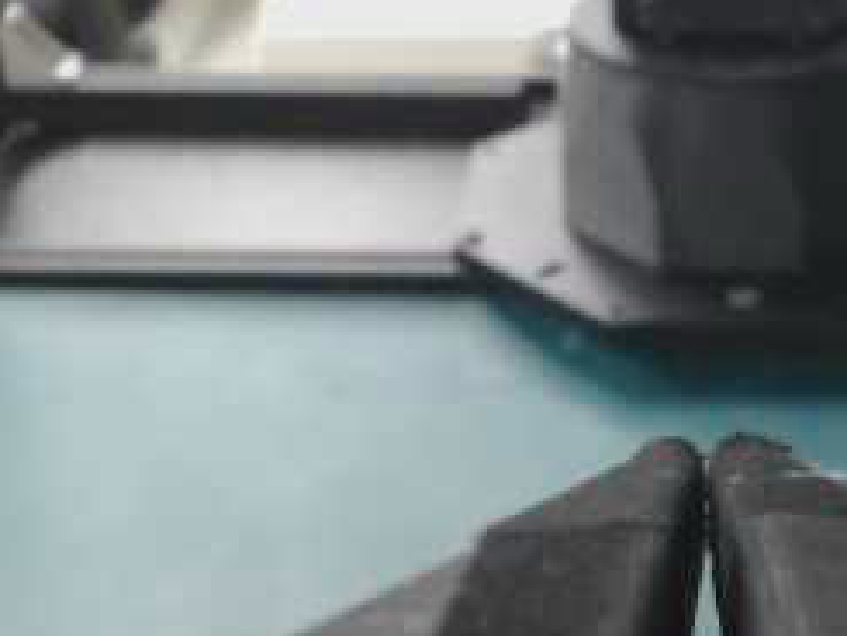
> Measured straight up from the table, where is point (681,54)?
107 millimeters
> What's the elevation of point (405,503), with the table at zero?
0 millimeters
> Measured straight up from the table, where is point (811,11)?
124 millimeters
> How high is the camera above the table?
361 millimeters
